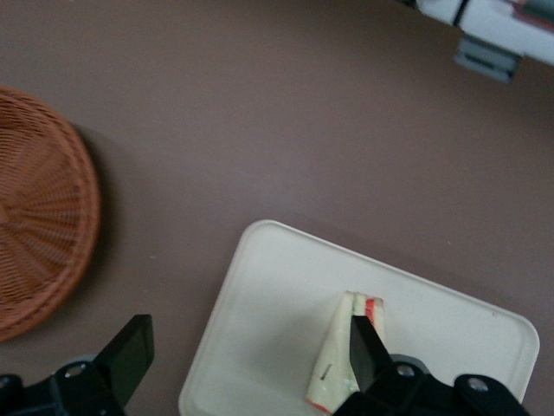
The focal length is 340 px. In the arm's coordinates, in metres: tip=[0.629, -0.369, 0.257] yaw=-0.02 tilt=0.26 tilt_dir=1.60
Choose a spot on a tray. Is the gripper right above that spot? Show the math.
Tray: at (277, 287)
Where the gripper would land: (271, 274)
Gap right in the image ~ 0.007 m
Gap up in the image ~ -0.016 m
Image right, in the arm's axes = (cos(yaw), sin(yaw)) = (cos(-0.02), sin(-0.02)) = (1.000, -0.020)
Image up, in the arm's axes = (-sin(yaw), cos(yaw)) = (0.020, 1.000)
Move = gap right * image right + gap up * image up = 0.007 * (1.000, -0.020) + (-0.016) * (0.020, 1.000) = (0.007, -0.016) m
Goal = tip + move = (0.629, -0.369) + (0.007, -0.016) = (0.636, -0.385) m
Length of the move = sqrt(0.007**2 + (-0.016)**2) = 0.017 m
Lined up (within 0.02 m)? 0.017 < 0.02, so yes
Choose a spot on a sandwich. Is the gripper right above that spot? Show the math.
Sandwich: at (339, 355)
Where the gripper would land: (271, 274)
Gap right in the image ~ 0.080 m
Gap up in the image ~ -0.095 m
Image right, in the arm's axes = (cos(yaw), sin(yaw)) = (cos(-0.02), sin(-0.02)) = (1.000, -0.020)
Image up, in the arm's axes = (-sin(yaw), cos(yaw)) = (0.020, 1.000)
Move = gap right * image right + gap up * image up = 0.080 * (1.000, -0.020) + (-0.095) * (0.020, 1.000) = (0.078, -0.097) m
Goal = tip + move = (0.629, -0.369) + (0.078, -0.097) = (0.707, -0.466) m
Length of the move = sqrt(0.078**2 + (-0.097)**2) = 0.124 m
Lined up (within 0.02 m)? 0.124 >= 0.02, so no
